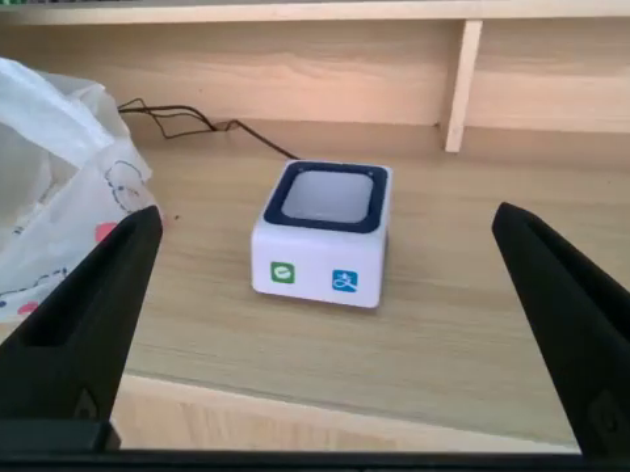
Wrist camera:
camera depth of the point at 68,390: 7.1 cm.
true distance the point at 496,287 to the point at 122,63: 63.4 cm.
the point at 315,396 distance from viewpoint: 26.7 cm.
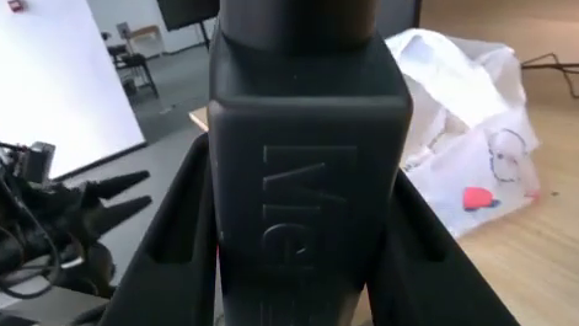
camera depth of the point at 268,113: 6.3 cm.
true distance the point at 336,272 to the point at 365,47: 4.7 cm.
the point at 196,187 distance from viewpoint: 10.0 cm.
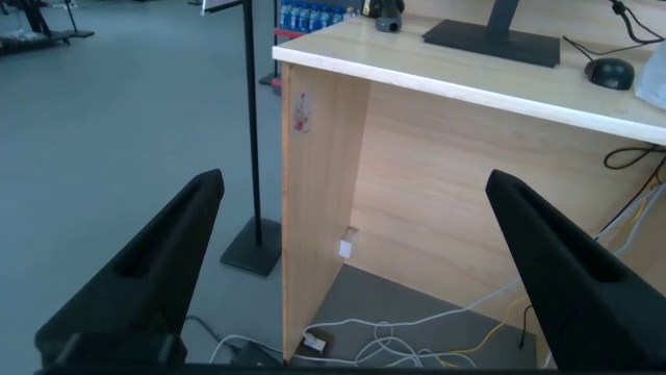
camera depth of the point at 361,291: 118.5 cm.
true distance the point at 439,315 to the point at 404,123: 65.7 cm.
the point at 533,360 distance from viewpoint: 102.1 cm.
